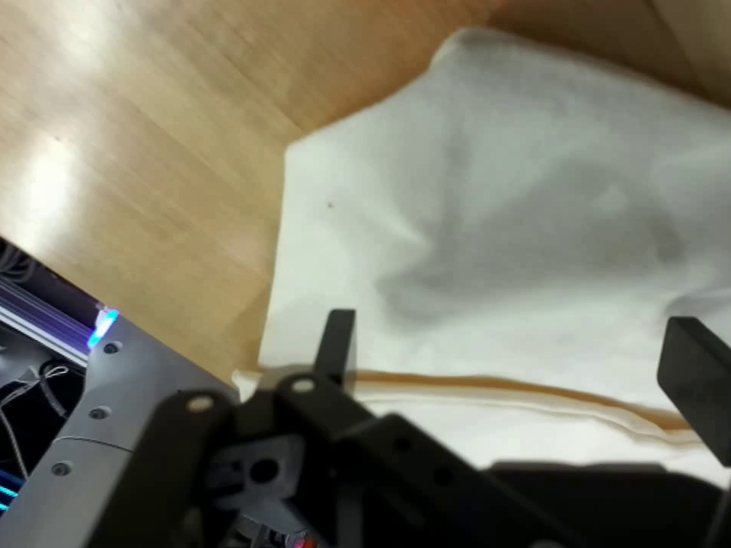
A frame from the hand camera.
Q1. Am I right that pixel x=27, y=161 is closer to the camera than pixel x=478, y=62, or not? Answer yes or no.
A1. no

